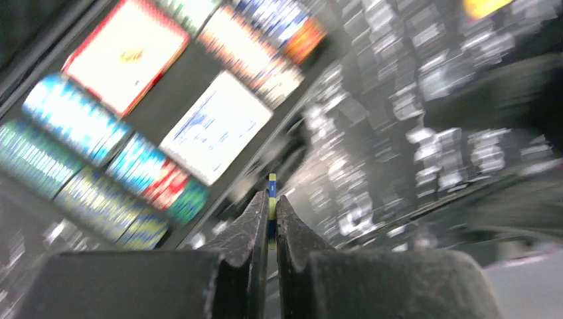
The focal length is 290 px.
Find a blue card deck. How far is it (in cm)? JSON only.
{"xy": [216, 126], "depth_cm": 29.6}
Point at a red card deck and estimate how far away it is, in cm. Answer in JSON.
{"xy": [126, 57], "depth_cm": 27.0}
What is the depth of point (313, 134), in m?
0.385
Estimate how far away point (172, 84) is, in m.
0.288
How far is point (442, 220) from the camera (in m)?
0.448
